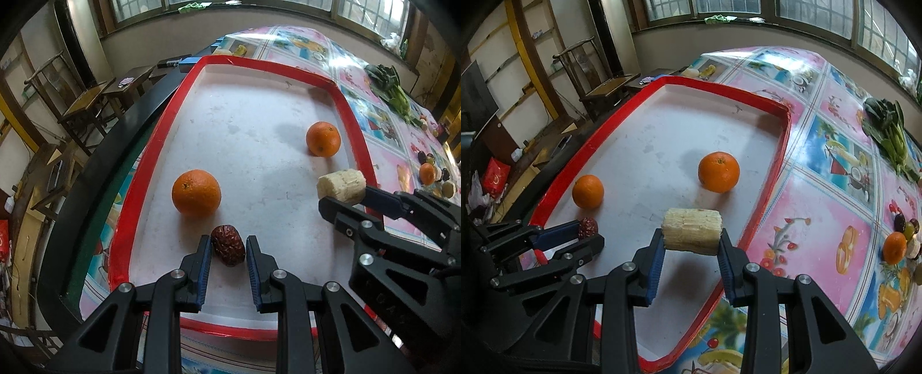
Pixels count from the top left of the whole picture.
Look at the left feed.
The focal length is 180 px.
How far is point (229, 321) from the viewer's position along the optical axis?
100 millimetres

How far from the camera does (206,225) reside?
129 mm

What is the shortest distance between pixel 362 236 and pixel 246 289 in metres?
0.083

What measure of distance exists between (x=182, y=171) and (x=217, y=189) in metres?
0.048

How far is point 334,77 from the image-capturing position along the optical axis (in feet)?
0.758

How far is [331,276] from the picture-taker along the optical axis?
11.1 centimetres

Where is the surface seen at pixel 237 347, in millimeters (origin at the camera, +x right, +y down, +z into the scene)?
(6, 112, 94)

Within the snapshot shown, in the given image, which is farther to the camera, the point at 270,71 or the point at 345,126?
the point at 270,71

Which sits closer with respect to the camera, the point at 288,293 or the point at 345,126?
the point at 288,293

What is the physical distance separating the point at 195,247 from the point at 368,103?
366mm

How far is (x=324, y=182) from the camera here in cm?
11.5

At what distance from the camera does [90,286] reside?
0.111m

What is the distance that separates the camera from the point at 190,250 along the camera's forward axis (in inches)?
4.77

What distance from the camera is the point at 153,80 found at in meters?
0.811

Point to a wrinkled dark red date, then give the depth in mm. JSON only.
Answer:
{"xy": [228, 250], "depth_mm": 105}

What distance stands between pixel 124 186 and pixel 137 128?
8.0 cm

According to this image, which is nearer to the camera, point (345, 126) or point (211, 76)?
point (345, 126)

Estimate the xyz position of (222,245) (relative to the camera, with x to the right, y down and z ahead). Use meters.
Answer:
(-0.004, 0.031, 0.107)
